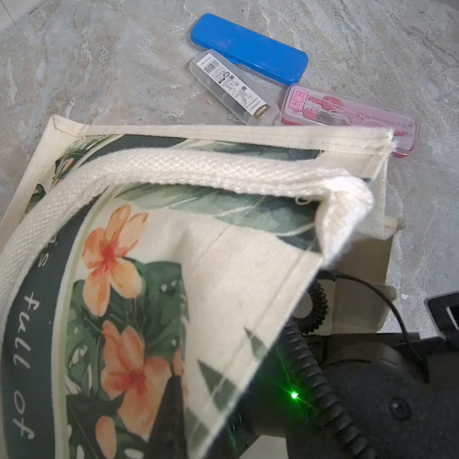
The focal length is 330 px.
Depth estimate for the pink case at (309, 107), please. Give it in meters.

Close to 0.402 m.

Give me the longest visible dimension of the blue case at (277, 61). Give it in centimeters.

15.8 cm, roughly.

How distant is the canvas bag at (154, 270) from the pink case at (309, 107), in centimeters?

Roughly 35.5 cm in a straight line.

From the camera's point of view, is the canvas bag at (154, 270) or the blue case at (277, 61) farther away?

It would be the blue case.

